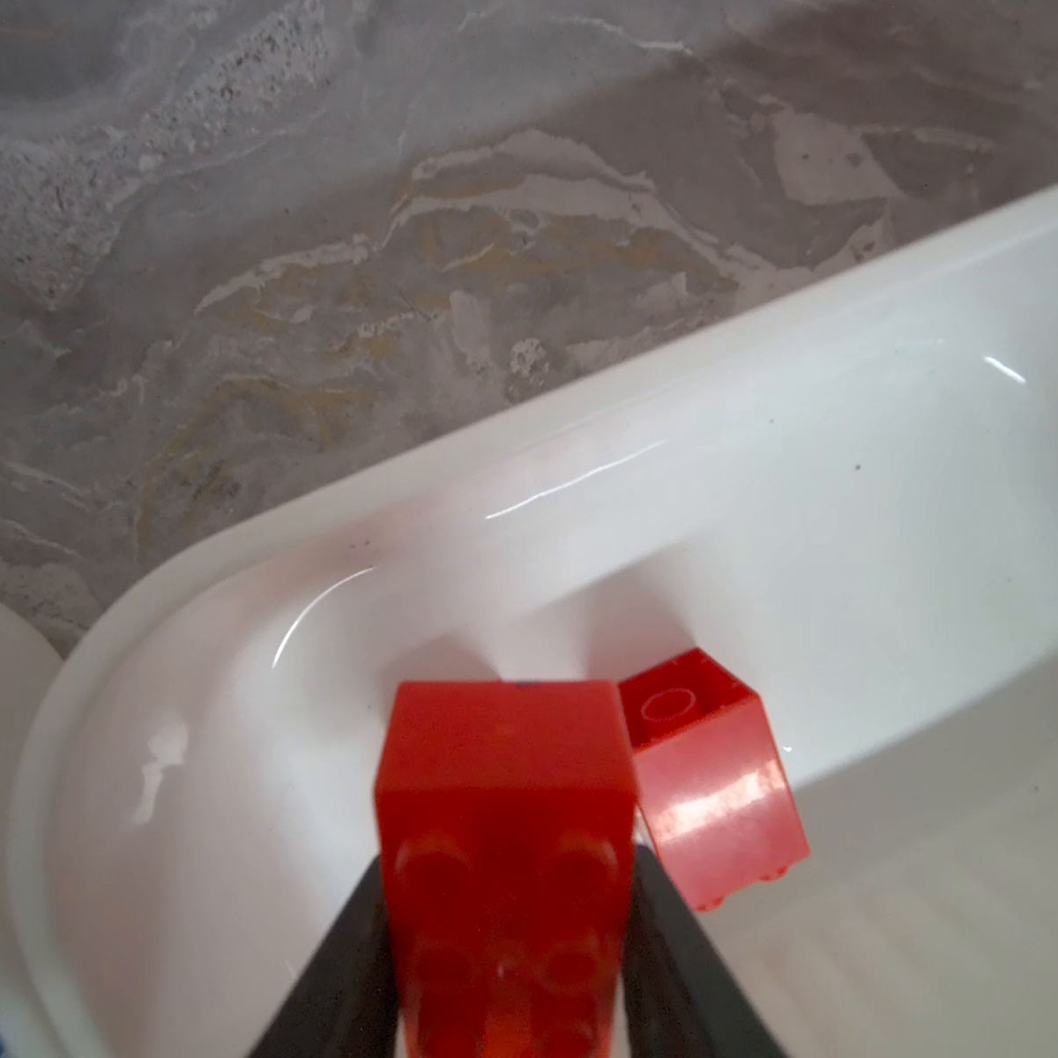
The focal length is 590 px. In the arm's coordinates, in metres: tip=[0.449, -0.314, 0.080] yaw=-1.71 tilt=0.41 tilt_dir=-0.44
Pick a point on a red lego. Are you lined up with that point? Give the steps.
Red lego: pixel (507, 795)
Spot straight below the gripper: (512, 876)
Error right in the image ≈ -0.003 m
Error up in the image ≈ 0.024 m
Image right, in the arm's axes = (cos(yaw), sin(yaw)) = (cos(-1.71), sin(-1.71)) = (-0.139, -0.990)
Image up, in the arm's axes = (-sin(yaw), cos(yaw)) = (0.990, -0.139)
Move = error right · image right + error up · image up = -0.003 · (-0.139, -0.990) + 0.024 · (0.990, -0.139) = (0.024, 0.000) m
Goal = tip + move = (0.449, -0.314) + (0.024, 0.000) = (0.473, -0.314) m
Length of the move = √(0.024² + 0.000²) = 0.024 m
Lined up (within 0.02 m)? 0.024 ≥ 0.02, so no
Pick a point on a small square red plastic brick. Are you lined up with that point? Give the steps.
Small square red plastic brick: pixel (718, 806)
Spot straight below the gripper: (512, 876)
Error right in the image ≈ 0.047 m
Error up in the image ≈ -0.005 m (measured parallel to the ground, though from here the point appears above the landing spot)
Image right, in the arm's axes = (cos(yaw), sin(yaw)) = (cos(-1.71), sin(-1.71)) = (-0.139, -0.990)
Image up, in the arm's axes = (-sin(yaw), cos(yaw)) = (0.990, -0.139)
Move = error right · image right + error up · image up = 0.047 · (-0.139, -0.990) + (-0.005) · (0.990, -0.139) = (-0.011, -0.046) m
Goal = tip + move = (0.449, -0.314) + (-0.011, -0.046) = (0.438, -0.360) m
Length of the move = √((-0.011)² + (-0.046)²) = 0.047 m
Lined up (within 0.02 m)? 0.047 ≥ 0.02, so no
